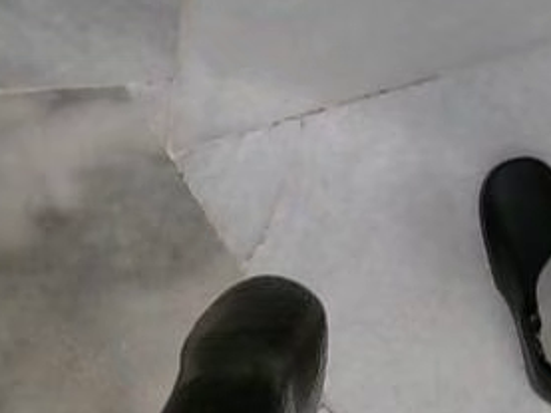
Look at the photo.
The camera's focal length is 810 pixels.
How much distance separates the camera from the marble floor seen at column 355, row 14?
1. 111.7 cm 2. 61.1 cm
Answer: 2
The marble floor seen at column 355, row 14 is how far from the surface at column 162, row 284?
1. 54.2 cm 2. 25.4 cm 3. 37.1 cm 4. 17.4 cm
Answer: 2
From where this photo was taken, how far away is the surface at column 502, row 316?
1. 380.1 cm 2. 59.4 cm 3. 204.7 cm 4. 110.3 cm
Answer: 2
